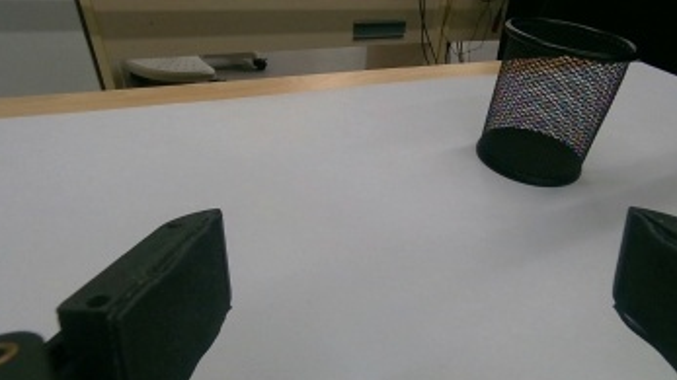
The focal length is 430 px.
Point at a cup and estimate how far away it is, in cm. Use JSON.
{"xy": [564, 63], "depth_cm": 26.3}
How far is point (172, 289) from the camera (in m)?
0.071
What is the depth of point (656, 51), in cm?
104.3
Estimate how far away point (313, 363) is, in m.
0.177
